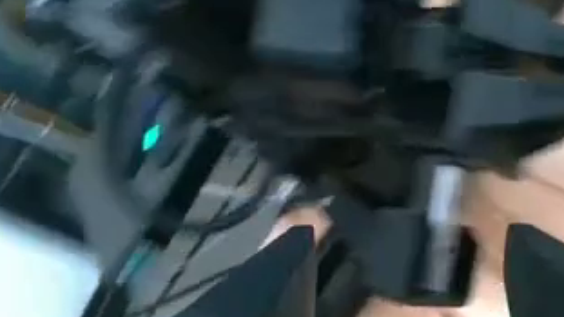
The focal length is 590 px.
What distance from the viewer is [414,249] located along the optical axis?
224 mm

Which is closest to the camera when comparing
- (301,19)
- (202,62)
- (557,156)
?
(301,19)

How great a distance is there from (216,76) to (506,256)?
0.180 metres

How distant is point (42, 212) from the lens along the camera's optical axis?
11.288ft

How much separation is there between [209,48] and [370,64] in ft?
0.221

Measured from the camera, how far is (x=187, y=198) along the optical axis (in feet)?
2.563

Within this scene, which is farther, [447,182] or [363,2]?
[447,182]

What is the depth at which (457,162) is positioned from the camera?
22.3 cm

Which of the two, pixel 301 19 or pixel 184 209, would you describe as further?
pixel 184 209

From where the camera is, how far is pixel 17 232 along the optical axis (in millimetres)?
3318

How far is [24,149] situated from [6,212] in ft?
1.152

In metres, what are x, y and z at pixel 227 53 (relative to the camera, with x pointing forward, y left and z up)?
(0.248, 0.022, 0.044)

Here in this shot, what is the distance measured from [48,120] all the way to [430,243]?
3402 millimetres

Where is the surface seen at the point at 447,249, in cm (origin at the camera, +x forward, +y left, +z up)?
(23.5, -6.8, -3.7)

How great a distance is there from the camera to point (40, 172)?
340.3 cm

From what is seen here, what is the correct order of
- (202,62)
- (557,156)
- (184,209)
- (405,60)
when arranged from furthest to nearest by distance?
1. (184,209)
2. (557,156)
3. (202,62)
4. (405,60)

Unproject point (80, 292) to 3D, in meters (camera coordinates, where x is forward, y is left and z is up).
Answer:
(3.526, 1.133, -0.767)

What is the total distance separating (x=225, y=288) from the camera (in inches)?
3.12

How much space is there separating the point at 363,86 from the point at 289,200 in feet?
1.246

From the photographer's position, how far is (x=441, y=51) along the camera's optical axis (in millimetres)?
216

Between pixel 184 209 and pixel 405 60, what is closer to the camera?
pixel 405 60

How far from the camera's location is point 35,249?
3377 mm

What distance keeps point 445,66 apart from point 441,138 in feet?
0.091
